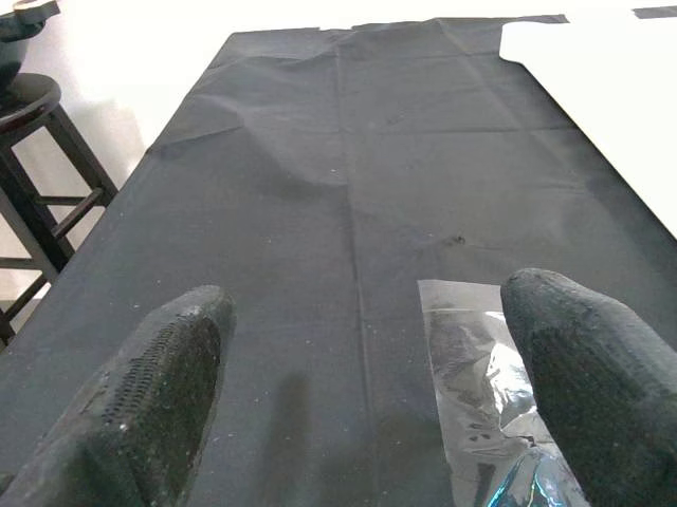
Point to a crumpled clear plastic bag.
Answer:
(493, 423)

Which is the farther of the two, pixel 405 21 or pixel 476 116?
pixel 405 21

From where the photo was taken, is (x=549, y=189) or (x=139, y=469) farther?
(x=549, y=189)

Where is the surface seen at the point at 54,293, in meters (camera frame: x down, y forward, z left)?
(0.025, 0.273, 0.183)

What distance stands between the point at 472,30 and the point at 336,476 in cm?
66.6

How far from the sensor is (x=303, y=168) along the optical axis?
1.192 feet

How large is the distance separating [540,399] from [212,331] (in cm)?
6.7

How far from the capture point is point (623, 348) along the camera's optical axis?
0.217 feet

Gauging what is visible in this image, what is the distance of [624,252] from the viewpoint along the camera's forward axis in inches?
10.08

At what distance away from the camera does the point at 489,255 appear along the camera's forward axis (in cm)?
26.3

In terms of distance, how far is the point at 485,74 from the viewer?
497 millimetres

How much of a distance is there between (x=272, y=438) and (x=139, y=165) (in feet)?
1.01

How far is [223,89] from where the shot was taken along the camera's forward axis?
0.54 meters

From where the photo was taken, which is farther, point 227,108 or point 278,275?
point 227,108

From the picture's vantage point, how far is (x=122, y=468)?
0.196 ft

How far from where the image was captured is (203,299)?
8.9 cm

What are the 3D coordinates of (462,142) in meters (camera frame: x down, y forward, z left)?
(-0.098, 0.376, -0.106)

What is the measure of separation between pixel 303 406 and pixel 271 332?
0.05m
